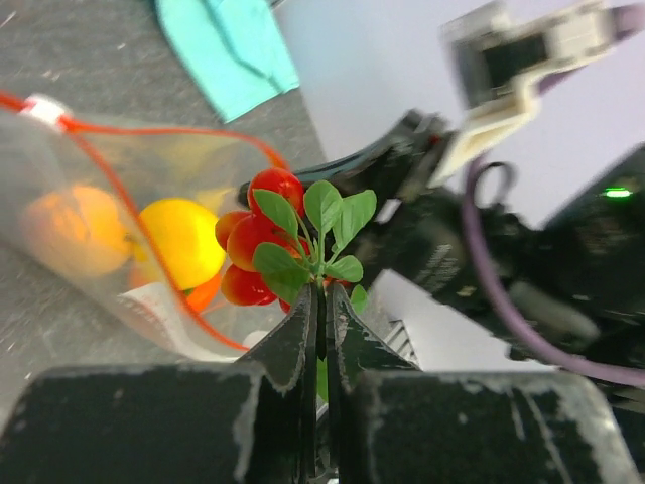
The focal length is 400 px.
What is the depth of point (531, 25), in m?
0.14
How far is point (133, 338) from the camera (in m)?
0.39
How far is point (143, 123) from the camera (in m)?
0.47
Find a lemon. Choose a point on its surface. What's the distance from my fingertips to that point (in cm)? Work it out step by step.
Where the fingertips would meet: pixel (322, 292), depth ≈ 14.9 cm
Lemon: pixel (179, 226), depth ≈ 31.7 cm
Ahead = object depth - fingertip depth = 31.7 - 14.9 = 16.8 cm
Right of the fingertips ≈ -11.8 cm
Down from the fingertips ≈ -3.1 cm
Straight-line distance = √(ahead² + right² + down²) = √(16.8² + (-11.8)² + (-3.1)²) = 20.8 cm
